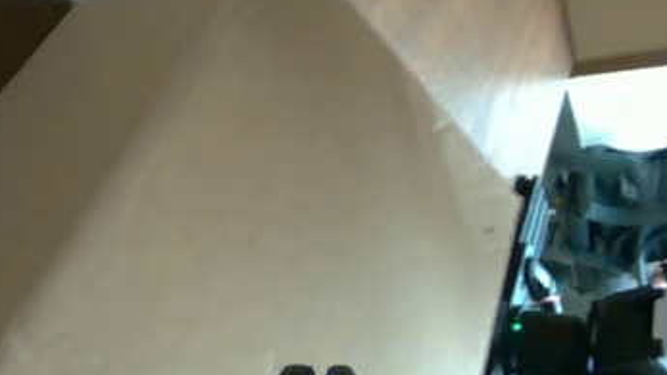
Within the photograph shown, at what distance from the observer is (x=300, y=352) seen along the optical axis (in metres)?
0.166

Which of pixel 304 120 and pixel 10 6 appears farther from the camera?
pixel 10 6

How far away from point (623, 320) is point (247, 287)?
0.444m

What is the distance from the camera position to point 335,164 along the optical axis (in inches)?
7.25

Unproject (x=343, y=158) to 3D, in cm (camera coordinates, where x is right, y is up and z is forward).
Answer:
(0.3, 0.9, 18.6)

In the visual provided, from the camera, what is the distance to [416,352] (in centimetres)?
20.7

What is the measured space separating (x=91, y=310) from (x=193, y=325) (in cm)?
2.5

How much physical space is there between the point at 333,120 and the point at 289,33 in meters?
0.028

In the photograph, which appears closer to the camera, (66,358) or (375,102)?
(66,358)

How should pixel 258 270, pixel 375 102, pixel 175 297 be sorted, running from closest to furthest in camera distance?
pixel 175 297, pixel 258 270, pixel 375 102

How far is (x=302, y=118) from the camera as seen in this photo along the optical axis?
0.576ft

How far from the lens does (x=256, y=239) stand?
15.9cm

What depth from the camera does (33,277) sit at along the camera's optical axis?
0.120 meters

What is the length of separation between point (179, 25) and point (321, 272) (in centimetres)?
7.8

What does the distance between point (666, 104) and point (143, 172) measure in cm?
97.7

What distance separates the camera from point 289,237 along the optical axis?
0.550ft

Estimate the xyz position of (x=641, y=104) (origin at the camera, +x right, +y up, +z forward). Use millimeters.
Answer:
(469, 126, 951)

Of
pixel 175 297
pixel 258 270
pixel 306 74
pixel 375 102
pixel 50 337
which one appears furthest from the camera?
pixel 375 102

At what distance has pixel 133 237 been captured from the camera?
13.1cm

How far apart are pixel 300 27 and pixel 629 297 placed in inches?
17.38

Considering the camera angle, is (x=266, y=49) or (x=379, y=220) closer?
(x=266, y=49)

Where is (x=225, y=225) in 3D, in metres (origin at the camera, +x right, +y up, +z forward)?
(-0.026, -0.009, 0.151)

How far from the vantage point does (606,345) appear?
0.509 meters
